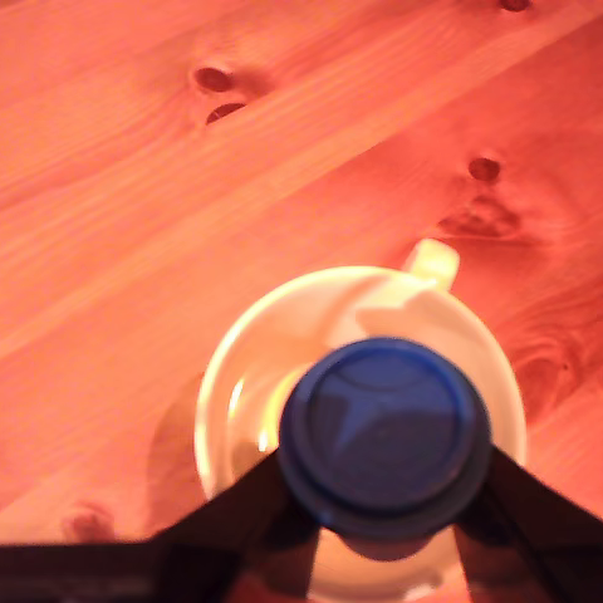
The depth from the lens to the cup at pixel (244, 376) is 149 millimetres.
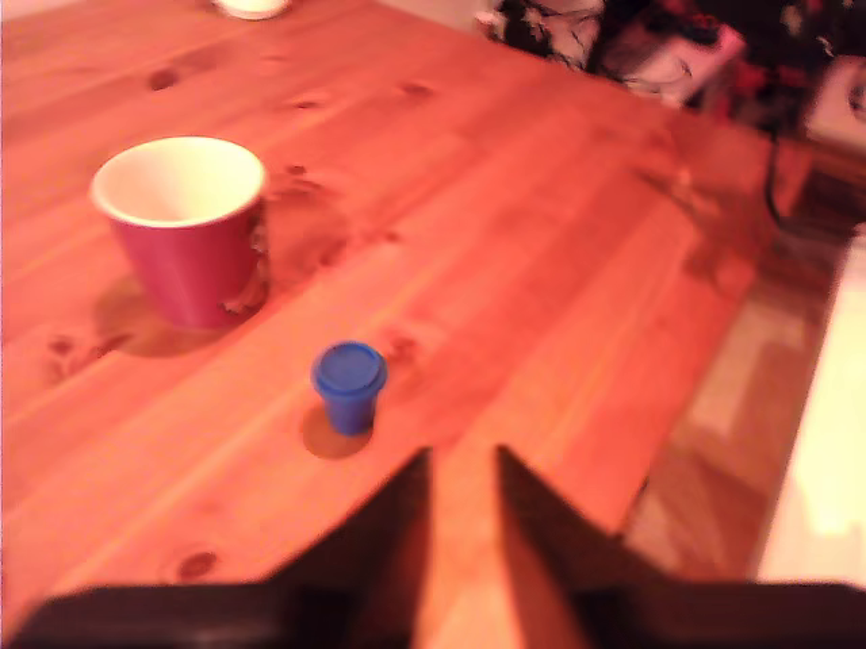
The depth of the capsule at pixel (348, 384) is 286 millimetres.
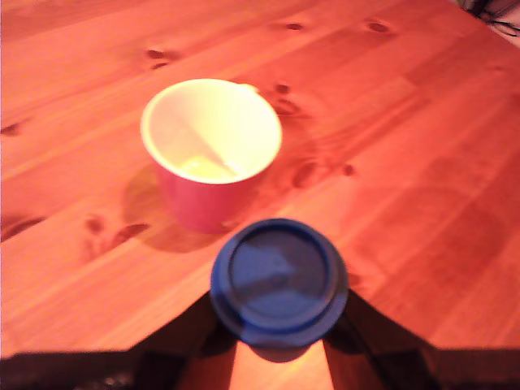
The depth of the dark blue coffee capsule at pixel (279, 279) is 94 millimetres.
